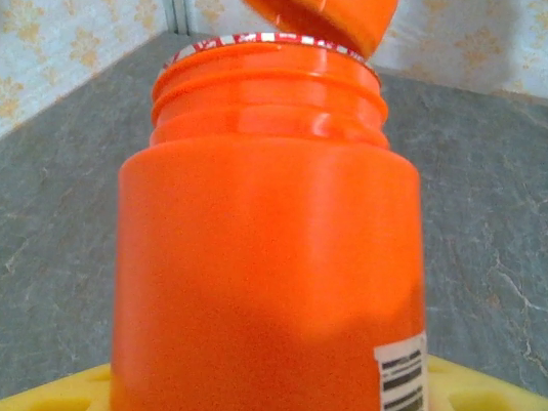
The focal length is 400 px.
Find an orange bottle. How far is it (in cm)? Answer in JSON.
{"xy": [269, 340], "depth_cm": 4.8}
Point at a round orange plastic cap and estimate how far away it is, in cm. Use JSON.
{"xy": [347, 10], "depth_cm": 11.0}
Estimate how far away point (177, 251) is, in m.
0.051
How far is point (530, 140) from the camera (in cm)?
46.9
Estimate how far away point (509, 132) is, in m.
0.481
